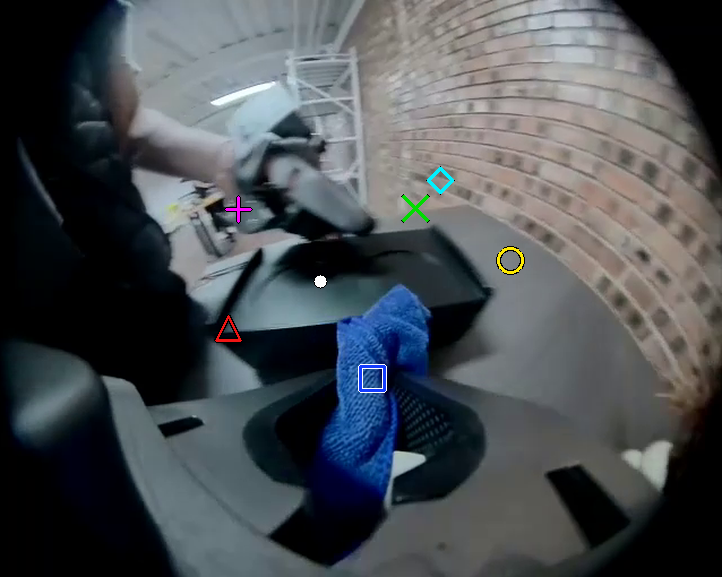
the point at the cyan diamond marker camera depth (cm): 72.2
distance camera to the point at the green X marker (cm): 101.0
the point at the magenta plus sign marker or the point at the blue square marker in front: point at the blue square marker
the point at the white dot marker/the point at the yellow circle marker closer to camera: point at the white dot marker
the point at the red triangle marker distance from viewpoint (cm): 12.3
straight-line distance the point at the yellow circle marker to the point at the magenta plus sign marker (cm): 44.5
